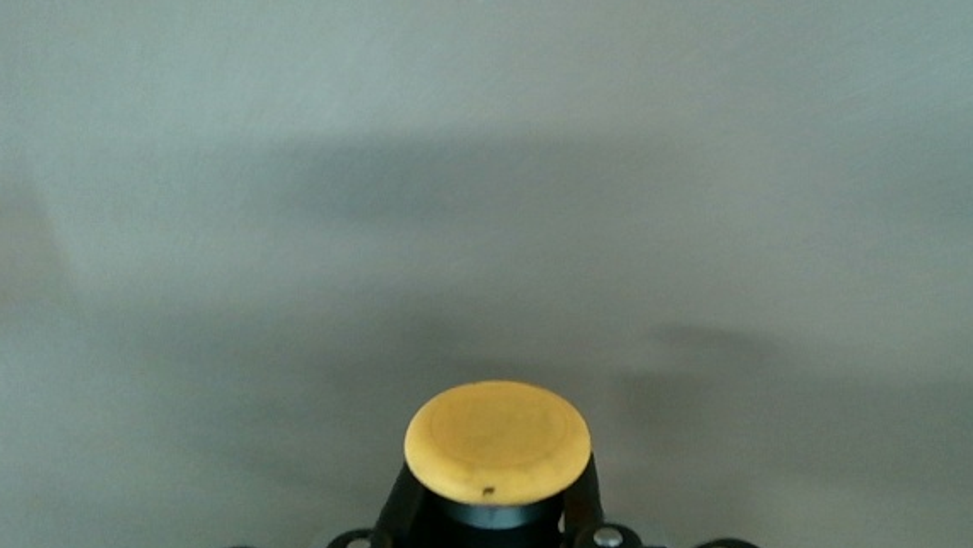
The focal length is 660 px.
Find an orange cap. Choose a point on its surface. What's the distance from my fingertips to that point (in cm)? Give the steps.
Where the fingertips would meet: at (500, 487), depth: about 16.4 cm
Orange cap: at (497, 441), depth: about 14.0 cm
Forward = object depth - fingertip depth = 14.0 - 16.4 = -2.4 cm
Right of the fingertips: about 0.1 cm
Down from the fingertips: about -1.8 cm
Total distance = sqrt(forward^2 + right^2 + down^2) = sqrt((-2.4)^2 + 0.1^2 + (-1.8)^2) = 3.0 cm
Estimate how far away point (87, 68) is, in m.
0.268
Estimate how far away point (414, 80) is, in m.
0.236
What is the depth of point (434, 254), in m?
0.247
